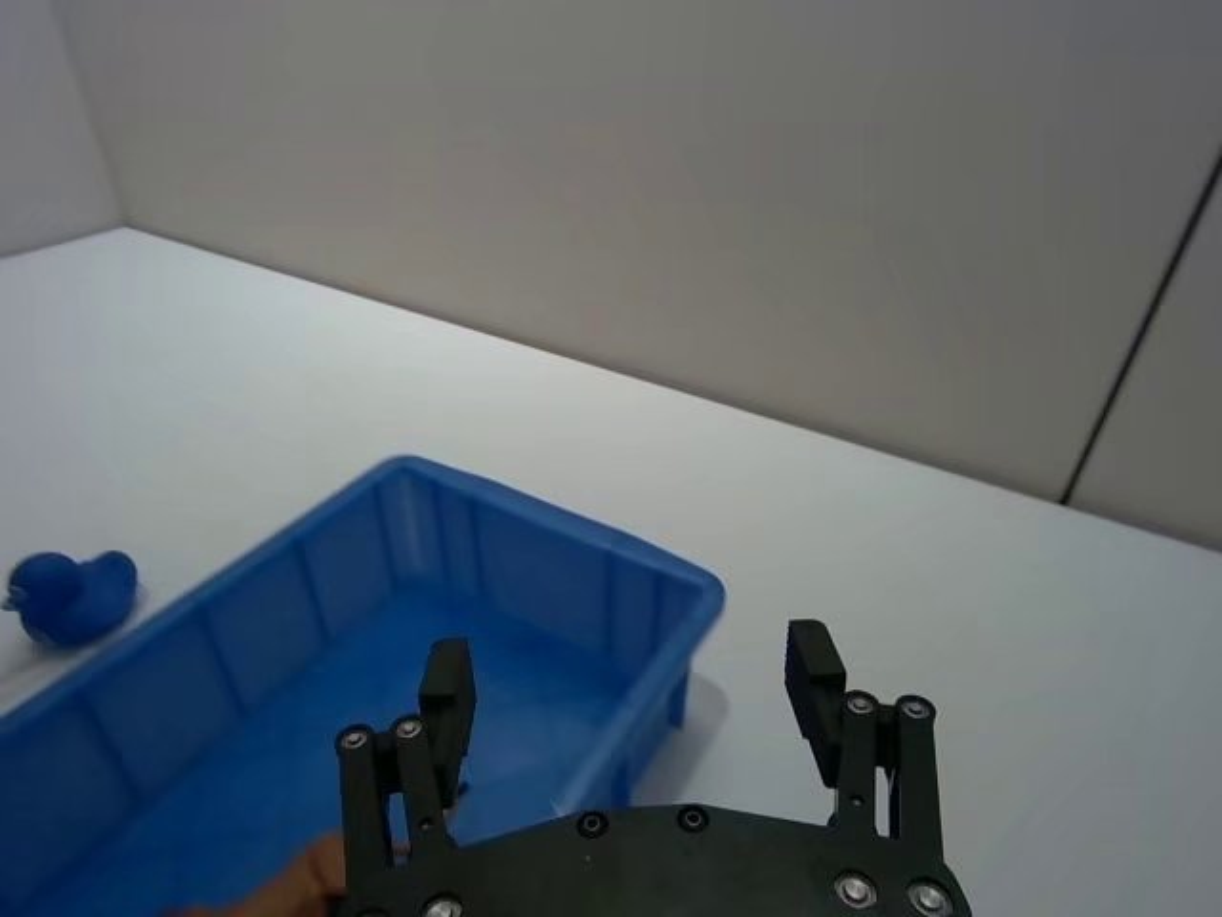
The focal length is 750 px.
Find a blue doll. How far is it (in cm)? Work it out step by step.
Location: (65, 597)
Edge pixels: (69, 556), (69, 650)
Span in pixels = 650 - 556 = 94 px
Physical span ~ 4.4 cm
Distance = focal length * physical span / span in pixels = 750 * 4.4 / 94 = 35.1 cm
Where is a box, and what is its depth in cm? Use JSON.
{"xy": [552, 553], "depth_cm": 33.5}
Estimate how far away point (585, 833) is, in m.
0.111
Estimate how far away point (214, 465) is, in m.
0.485
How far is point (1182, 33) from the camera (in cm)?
33.7
